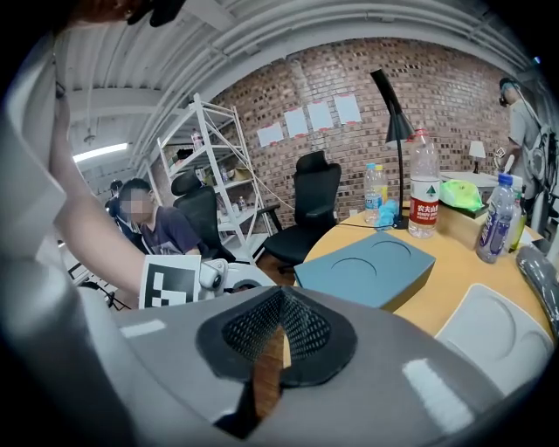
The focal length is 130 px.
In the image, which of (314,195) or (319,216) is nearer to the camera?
(319,216)

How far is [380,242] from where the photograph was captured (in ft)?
0.823

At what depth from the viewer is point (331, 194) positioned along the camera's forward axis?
1.016m

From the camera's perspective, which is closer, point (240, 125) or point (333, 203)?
point (333, 203)

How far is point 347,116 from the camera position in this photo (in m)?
1.011

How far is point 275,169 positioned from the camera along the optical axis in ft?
4.996

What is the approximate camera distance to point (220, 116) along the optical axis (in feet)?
3.944

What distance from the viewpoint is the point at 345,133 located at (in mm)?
1094

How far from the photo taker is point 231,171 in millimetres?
1377

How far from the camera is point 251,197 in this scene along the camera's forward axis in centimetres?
179.3

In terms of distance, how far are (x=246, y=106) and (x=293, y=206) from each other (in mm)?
1391

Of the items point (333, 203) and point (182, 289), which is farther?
point (333, 203)

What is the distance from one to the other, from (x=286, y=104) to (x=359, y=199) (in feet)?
4.324

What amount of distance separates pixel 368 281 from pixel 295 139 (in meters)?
1.496

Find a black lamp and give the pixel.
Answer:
(393, 122)

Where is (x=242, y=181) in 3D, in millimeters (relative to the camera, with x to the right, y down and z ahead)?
(-438, -476, 1461)

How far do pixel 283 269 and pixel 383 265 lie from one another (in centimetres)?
122.8

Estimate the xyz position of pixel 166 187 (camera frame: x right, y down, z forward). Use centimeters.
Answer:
(-277.3, -85.4, 258.2)
